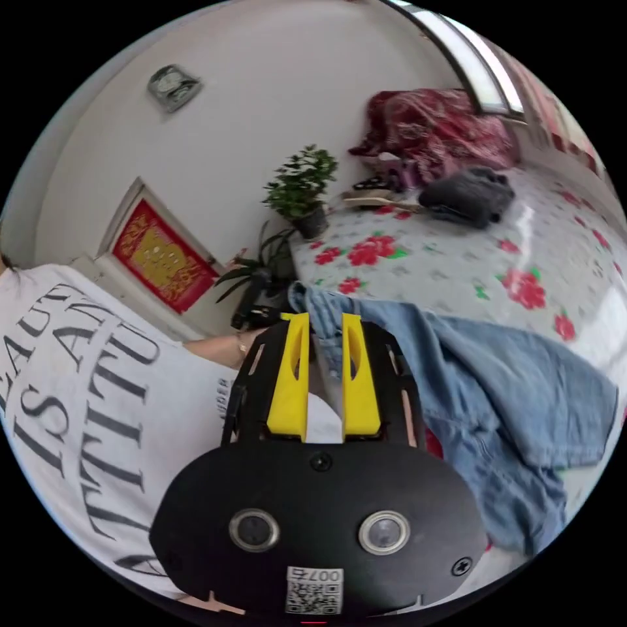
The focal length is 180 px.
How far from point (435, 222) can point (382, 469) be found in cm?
83.1

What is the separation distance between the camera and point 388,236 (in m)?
0.658

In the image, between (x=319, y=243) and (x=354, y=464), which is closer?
(x=354, y=464)

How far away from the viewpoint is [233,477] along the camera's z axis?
0.039 m

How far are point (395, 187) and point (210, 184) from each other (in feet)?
3.868

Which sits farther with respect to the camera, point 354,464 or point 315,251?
point 315,251

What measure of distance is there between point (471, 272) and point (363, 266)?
35.4cm

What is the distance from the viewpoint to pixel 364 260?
25.13 inches

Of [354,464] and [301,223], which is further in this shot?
[301,223]

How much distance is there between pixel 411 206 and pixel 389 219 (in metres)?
0.125

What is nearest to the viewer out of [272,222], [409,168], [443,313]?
[443,313]

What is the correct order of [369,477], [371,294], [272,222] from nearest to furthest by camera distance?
1. [369,477]
2. [371,294]
3. [272,222]

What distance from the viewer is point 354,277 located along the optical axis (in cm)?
60.7

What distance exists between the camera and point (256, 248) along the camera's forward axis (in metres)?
1.238

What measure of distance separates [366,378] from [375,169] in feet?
4.864

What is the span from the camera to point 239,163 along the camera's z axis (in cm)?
85.8

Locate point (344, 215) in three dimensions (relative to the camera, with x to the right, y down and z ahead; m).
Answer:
(0.181, -0.643, 1.003)

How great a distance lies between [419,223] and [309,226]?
20.69 inches

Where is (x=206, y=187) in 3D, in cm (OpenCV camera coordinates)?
(-72.1, -88.1, 90.1)

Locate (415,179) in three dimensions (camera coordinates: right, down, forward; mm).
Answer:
(581, -814, 773)

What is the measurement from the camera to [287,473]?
0.135 ft

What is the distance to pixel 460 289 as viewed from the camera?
1.247 ft

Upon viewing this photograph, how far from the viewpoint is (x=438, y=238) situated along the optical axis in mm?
520
